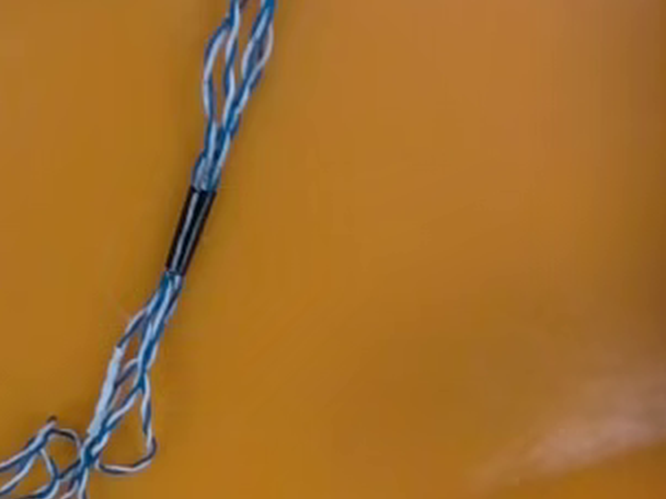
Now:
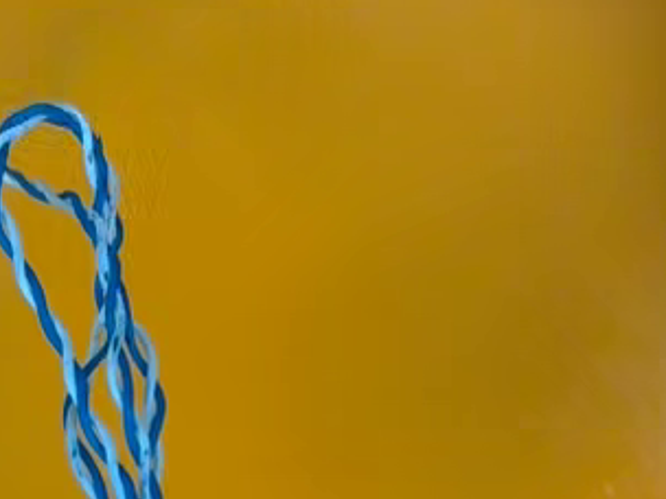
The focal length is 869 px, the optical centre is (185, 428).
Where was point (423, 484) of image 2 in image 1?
[355, 403]
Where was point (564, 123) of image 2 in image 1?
[544, 111]
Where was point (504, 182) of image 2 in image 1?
[485, 149]
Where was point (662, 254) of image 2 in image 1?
[597, 246]
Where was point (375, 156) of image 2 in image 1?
[384, 98]
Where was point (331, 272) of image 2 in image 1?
[323, 191]
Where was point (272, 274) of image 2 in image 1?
[272, 181]
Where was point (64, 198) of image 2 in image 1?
moved
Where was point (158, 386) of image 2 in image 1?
moved
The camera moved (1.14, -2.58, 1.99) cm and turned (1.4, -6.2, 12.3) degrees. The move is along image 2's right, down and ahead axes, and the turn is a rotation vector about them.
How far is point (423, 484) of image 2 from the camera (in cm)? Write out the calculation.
In image 1: (355, 403)
Lens distortion: small
With the camera's turn undone = (355, 403) rotated by (-1.4, 6.2, -12.3) degrees = (447, 377)
Parallax in y = 377 − 484 = -107 px
Pixels from centre = 377 − 428 = -51 px
Depth = (focal length × move down − pixels from centre × move ahead) / parallax = (869 × (-2.58) − (-51) × 1.99) / (-107) = (-2242.02 − (-101.49)) / (-107) = -2140.53 / (-107) = 20.0 cm
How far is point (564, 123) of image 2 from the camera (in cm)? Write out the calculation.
In image 1: (544, 111)
Lens distortion: small
With the camera's turn undone = (544, 111) rotated by (-1.4, 6.2, -12.3) degrees = (576, 38)
Parallax in y = 38 − 123 = -85 px
Pixels from centre = 38 − 428 = -390 px
Depth = (focal length × move down − pixels from centre × move ahead) / parallax = (869 × (-2.58) − (-390) × 1.99) / (-85) = (-2242.02 − (-776.1)) / (-85) = -1465.92 / (-85) = 17.2 cm
